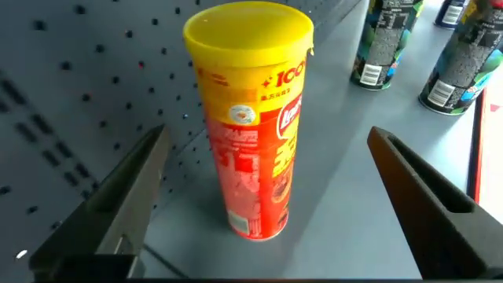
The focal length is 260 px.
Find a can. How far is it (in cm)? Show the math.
Pixel: (391, 14)
Endpoints: (361, 36), (404, 47)
Apparent size = √((404 - 361)² + (47 - 36)²) = 44 px
True size ≈ 6.3 cm
Depth = focal length × true size / apparent size = 260 × 6.3 / 44 = 37.2 cm
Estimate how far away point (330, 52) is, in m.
0.546
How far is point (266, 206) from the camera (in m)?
0.220
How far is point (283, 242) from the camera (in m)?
0.267
